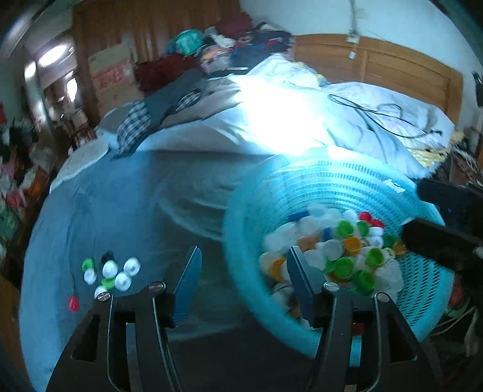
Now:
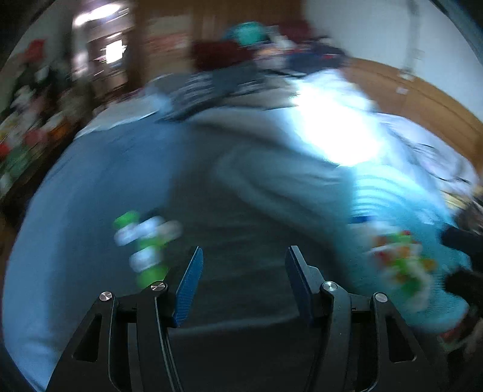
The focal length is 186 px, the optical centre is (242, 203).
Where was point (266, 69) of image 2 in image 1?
[213, 72]
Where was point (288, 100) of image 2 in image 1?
[227, 101]
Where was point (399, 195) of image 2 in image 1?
[349, 171]
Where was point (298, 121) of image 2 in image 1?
[239, 120]
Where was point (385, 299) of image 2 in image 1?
on the gripper
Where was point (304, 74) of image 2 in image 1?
[247, 68]
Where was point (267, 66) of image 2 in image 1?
[215, 68]
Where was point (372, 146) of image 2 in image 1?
[317, 123]
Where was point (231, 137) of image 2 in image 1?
[174, 157]
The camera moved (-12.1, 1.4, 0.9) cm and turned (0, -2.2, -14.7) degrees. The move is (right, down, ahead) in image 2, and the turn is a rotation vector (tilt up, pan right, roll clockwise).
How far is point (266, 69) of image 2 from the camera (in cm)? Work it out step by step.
In image 1: (213, 72)
Lens distortion: too large to triangulate
Depth by eye: about 138.9 cm
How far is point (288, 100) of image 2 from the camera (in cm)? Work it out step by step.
In image 1: (227, 101)
Lens distortion: too large to triangulate
Depth by eye: about 72.8 cm
